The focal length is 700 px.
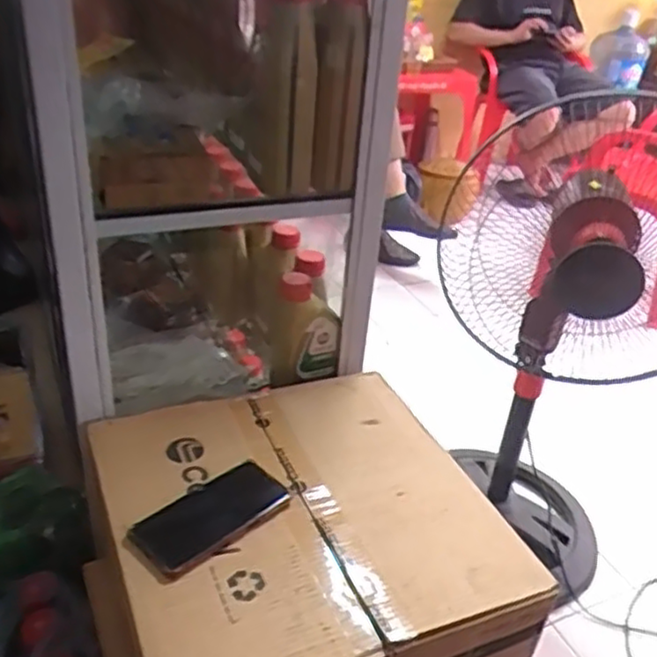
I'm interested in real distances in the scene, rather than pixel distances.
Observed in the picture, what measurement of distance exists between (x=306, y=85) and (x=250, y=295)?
47.4cm

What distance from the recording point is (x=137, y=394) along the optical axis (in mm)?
991

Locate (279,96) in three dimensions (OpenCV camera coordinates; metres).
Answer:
(-0.056, -0.265, 0.800)

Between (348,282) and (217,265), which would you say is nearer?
(348,282)

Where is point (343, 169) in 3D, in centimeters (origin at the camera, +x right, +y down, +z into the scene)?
(1.9, -19.5, 85.9)

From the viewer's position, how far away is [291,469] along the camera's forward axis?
83.5 cm

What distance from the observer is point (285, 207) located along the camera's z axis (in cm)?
87.0

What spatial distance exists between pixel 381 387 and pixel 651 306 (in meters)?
1.658

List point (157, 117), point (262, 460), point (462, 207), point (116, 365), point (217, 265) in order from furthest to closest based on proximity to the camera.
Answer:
point (462, 207) → point (217, 265) → point (116, 365) → point (262, 460) → point (157, 117)

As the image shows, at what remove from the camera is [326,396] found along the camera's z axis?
952 millimetres

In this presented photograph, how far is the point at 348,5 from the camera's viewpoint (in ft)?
2.511

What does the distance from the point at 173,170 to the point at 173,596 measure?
1.452ft

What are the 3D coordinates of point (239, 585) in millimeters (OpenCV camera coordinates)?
(-86, 250, 680)

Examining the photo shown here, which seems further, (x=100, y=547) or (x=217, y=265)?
(x=217, y=265)

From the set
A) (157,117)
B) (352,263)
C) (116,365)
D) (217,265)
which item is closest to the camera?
(157,117)

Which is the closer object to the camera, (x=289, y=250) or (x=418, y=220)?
(x=289, y=250)

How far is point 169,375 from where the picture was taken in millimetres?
995

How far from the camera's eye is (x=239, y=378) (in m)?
1.013

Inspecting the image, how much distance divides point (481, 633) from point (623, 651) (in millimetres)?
694

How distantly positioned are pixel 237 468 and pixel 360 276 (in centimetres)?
31.6

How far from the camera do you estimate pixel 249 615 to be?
65.8cm

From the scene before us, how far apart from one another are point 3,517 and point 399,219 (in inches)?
66.08

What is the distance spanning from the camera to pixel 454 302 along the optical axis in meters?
1.107
